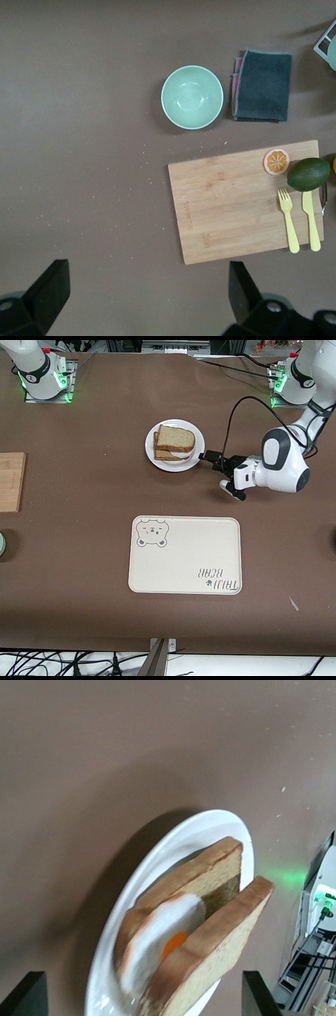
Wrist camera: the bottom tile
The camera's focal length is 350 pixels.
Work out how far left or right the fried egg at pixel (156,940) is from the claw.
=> 0.003 m right
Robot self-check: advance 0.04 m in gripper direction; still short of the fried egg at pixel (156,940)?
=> Yes
